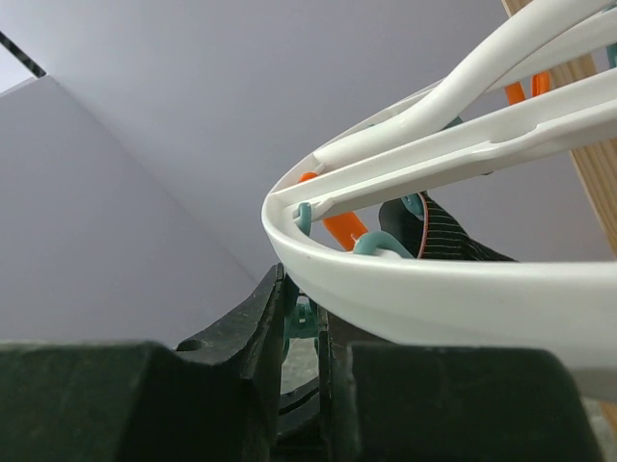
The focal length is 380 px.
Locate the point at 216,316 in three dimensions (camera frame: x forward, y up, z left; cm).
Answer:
(102.9, -23.8, 27.2)

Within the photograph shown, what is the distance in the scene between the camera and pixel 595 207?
0.442 metres

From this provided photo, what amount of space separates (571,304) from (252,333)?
0.060 metres

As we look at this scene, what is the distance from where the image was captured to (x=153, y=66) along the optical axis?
73.4 cm

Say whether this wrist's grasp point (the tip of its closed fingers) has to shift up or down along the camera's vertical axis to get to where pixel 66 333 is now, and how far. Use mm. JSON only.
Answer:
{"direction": "down", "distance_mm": 202}

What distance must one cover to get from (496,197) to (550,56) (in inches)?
18.66

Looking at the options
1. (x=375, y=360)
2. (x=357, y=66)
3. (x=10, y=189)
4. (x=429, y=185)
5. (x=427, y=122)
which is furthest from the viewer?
(x=10, y=189)

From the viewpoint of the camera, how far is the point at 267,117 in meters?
0.696

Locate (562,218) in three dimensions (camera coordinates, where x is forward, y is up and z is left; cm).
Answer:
(55.9, 1.5, -36.7)

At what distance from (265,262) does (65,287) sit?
1.526 feet

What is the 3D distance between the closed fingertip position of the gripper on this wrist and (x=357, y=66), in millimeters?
486

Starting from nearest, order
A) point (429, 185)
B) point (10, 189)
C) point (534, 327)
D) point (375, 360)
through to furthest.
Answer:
1. point (375, 360)
2. point (534, 327)
3. point (429, 185)
4. point (10, 189)

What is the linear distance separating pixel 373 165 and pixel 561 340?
0.267 feet

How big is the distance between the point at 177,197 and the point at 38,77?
0.417 metres

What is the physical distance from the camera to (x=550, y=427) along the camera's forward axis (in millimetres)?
29

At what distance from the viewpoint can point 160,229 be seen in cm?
97.7

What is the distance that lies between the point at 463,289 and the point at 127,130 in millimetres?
1001

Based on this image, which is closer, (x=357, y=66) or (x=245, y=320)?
(x=245, y=320)

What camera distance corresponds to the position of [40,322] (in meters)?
0.762

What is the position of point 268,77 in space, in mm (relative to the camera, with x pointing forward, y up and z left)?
(638, 256, 81)

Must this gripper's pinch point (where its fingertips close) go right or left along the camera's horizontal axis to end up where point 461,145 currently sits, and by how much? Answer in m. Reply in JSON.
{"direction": "right", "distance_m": 0.048}

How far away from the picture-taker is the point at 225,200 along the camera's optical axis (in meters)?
0.929

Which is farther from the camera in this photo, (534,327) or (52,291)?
(52,291)

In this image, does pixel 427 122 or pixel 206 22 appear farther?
pixel 206 22

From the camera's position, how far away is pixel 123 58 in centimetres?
75.1

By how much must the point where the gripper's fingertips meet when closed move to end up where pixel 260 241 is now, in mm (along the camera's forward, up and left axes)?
(827, -13, 137)

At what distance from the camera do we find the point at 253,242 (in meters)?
0.997
